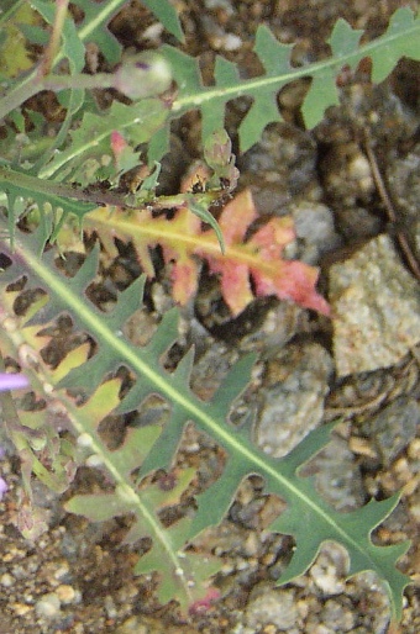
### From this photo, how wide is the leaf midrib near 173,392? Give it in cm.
0.2 cm.

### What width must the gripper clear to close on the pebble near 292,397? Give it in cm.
1.4 cm.

